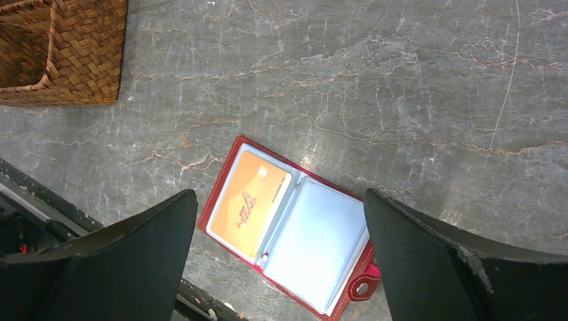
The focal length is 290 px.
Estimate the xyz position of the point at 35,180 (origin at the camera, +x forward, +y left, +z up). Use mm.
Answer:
(425, 367, -28)

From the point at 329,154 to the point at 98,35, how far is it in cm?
29.6

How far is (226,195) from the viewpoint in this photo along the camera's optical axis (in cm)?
27.5

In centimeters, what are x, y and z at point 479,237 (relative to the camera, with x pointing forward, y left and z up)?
(8.4, -5.7, -2.2)

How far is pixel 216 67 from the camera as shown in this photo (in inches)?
11.83

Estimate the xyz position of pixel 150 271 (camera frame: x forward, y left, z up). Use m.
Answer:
(0.097, 0.045, -0.037)

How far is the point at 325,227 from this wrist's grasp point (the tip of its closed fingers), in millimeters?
100

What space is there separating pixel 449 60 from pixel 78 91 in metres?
0.368

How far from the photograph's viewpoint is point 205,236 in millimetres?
294

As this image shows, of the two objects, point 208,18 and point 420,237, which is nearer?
point 420,237

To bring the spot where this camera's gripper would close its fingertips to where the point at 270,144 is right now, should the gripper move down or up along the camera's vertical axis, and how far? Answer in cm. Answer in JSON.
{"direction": "up", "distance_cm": 3.3}

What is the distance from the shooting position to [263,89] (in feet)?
0.907

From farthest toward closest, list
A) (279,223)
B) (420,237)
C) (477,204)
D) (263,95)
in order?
(263,95), (279,223), (477,204), (420,237)

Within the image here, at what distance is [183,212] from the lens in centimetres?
12.9

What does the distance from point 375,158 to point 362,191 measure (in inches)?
1.15

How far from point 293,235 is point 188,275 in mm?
133

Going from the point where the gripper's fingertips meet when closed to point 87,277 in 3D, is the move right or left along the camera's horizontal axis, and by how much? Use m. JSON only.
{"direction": "left", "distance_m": 0.044}

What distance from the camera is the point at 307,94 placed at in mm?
259

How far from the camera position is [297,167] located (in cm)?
25.7

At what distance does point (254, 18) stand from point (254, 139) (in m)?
0.121

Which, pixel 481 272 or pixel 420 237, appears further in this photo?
pixel 420 237

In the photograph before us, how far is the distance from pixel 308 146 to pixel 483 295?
19.9 centimetres

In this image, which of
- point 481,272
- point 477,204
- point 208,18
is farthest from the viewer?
point 208,18

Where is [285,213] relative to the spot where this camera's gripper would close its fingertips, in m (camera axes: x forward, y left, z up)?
(0.103, -0.003, -0.028)

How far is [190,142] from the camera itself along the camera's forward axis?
0.308 metres

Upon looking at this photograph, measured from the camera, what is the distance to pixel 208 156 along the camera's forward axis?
29.8cm

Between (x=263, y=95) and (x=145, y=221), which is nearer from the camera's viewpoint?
(x=145, y=221)
